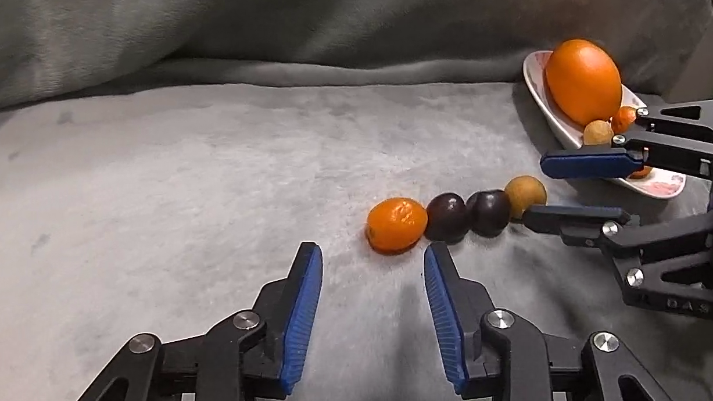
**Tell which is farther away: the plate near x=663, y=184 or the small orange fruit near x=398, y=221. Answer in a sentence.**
Ranking the plate near x=663, y=184 and the small orange fruit near x=398, y=221 by depth, the farther comes out as the plate.

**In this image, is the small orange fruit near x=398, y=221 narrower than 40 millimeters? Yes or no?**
yes

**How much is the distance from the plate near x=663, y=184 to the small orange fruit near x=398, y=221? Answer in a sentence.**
Taking depth into account, the plate near x=663, y=184 and the small orange fruit near x=398, y=221 are 0.229 meters apart.

